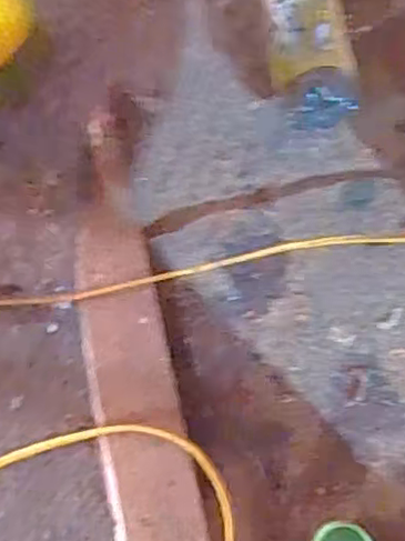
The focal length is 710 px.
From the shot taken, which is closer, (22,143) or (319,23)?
(319,23)

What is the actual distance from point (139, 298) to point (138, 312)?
0.01 metres

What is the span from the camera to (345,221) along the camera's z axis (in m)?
0.53

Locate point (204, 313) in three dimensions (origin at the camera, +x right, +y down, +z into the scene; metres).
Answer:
(0.002, 0.032, 0.525)

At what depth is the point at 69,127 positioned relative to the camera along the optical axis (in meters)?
0.54

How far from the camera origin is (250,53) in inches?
21.50

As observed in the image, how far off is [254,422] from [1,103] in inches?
11.65

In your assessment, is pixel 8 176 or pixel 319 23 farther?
pixel 8 176

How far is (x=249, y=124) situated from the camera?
1.777ft

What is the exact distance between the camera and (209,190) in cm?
53.9

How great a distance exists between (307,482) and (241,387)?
85 millimetres

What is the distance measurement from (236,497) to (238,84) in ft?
1.00

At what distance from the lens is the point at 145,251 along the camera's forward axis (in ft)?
1.75

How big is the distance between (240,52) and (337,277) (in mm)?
183

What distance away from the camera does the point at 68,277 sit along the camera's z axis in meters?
0.53

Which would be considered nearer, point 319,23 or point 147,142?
point 319,23

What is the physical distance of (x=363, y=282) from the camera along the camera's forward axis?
1.734ft

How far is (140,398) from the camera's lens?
1.691ft

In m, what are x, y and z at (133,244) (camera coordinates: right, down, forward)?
(-0.050, -0.018, 0.533)

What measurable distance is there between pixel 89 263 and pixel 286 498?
22.4 cm

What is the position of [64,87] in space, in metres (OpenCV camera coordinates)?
(-0.100, -0.133, 0.545)
